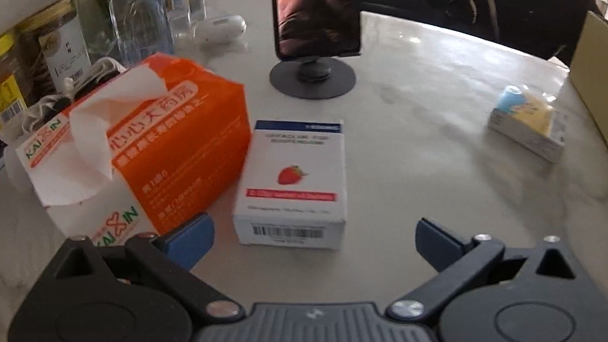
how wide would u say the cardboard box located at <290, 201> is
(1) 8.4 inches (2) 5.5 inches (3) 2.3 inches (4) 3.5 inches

3

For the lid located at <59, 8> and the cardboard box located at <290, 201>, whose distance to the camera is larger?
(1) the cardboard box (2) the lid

2

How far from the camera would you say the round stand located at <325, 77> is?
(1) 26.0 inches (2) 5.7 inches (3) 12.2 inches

3

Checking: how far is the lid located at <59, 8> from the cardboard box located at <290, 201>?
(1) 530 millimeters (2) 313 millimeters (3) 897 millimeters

2

